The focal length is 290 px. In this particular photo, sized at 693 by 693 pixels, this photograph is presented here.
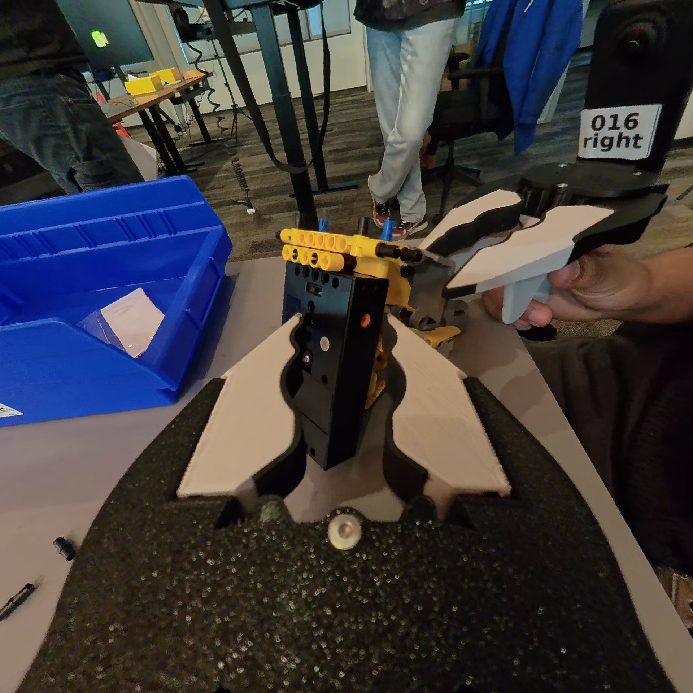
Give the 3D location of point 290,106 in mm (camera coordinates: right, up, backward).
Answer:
(-225, 967, -1172)

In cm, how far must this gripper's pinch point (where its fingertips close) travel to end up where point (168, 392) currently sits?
15.7

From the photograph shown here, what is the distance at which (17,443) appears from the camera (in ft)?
0.735

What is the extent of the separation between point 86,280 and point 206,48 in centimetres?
690.0

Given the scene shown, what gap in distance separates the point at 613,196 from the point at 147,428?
1.099 feet

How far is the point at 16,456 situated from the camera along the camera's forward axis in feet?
0.711

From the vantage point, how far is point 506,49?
4.409 ft

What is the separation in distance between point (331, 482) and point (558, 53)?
2.006 metres

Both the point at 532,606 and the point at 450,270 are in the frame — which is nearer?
the point at 532,606

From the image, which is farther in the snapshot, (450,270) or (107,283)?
(107,283)

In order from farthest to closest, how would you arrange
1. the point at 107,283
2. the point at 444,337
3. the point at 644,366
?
the point at 107,283 → the point at 644,366 → the point at 444,337

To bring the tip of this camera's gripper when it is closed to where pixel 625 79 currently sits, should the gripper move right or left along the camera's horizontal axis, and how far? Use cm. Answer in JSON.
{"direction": "right", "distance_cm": 15.2}

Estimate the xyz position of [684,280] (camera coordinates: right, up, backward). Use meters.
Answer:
(0.247, 0.048, -0.212)

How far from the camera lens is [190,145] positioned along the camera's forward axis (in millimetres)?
4009

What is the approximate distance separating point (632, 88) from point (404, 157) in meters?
1.481

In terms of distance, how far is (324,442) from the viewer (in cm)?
14.8

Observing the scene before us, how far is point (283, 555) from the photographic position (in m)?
0.049

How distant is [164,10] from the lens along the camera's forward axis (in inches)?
186.41

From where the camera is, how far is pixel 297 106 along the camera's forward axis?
4807 mm

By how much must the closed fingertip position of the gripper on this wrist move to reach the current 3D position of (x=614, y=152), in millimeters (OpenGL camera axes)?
(170, 109, -32)

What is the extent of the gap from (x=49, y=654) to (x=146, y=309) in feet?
1.057

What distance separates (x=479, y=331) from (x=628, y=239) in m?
0.106

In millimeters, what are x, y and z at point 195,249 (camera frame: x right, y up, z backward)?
(-172, 110, -331)

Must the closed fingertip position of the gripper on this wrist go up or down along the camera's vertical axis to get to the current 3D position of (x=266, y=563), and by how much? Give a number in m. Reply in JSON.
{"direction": "down", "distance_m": 0.050}

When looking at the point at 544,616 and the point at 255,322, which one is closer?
the point at 544,616

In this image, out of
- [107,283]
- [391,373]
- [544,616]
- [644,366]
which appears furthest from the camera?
[107,283]

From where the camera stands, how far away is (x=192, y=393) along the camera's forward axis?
23.5 cm
